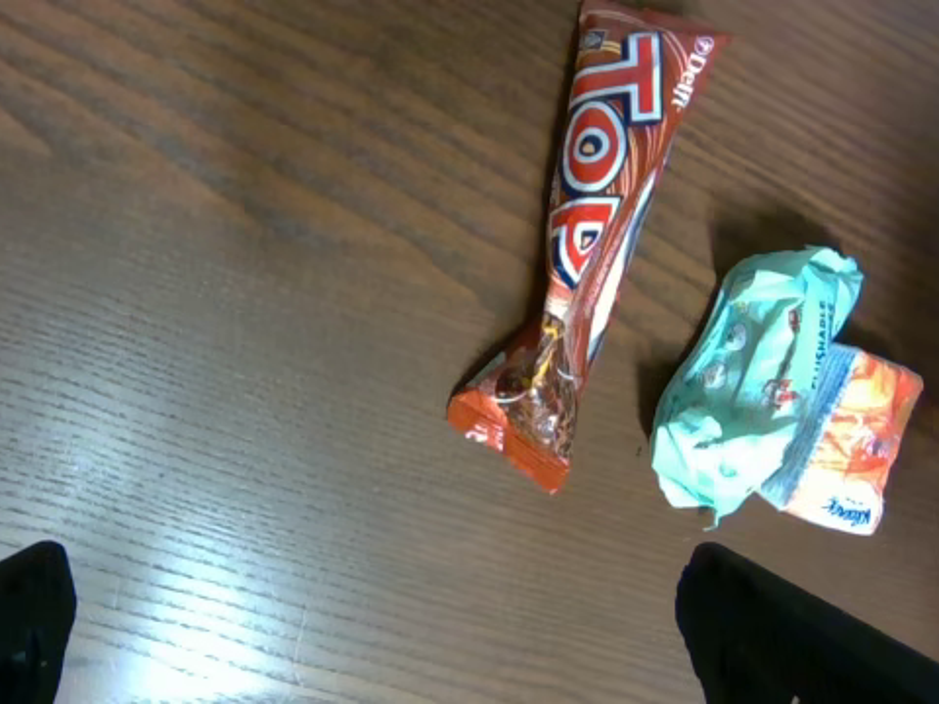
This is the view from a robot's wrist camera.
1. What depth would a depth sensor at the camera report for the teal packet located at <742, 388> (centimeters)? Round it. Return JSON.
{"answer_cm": 24}
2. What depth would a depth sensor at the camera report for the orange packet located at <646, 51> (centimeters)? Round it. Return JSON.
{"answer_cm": 21}
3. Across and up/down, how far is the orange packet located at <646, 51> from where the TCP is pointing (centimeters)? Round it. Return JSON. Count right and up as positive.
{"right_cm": 9, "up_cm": 7}
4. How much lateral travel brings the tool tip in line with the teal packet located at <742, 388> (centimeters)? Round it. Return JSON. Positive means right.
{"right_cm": 14}
